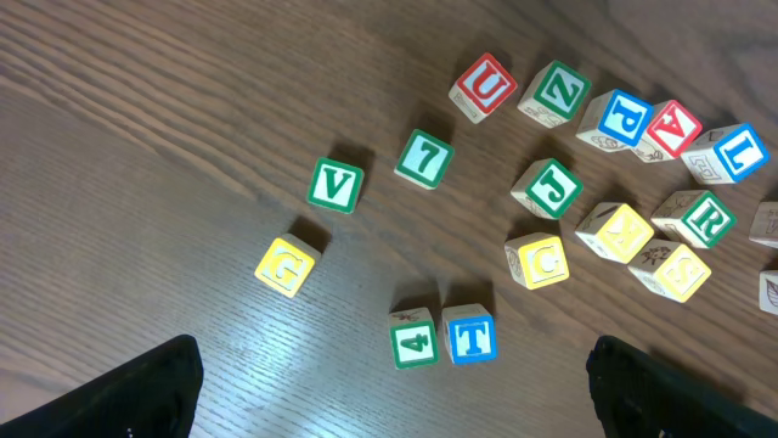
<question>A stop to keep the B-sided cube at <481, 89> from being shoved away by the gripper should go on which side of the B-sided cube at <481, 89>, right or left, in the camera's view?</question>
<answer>right</answer>
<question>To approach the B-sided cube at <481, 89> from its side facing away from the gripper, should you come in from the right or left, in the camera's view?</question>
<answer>right</answer>
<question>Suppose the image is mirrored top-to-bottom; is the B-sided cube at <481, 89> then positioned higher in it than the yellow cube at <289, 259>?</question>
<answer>no</answer>
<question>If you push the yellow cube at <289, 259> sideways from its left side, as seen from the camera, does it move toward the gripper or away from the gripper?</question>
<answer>toward the gripper</answer>
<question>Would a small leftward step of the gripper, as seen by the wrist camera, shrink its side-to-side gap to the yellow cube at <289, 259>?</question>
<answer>yes</answer>
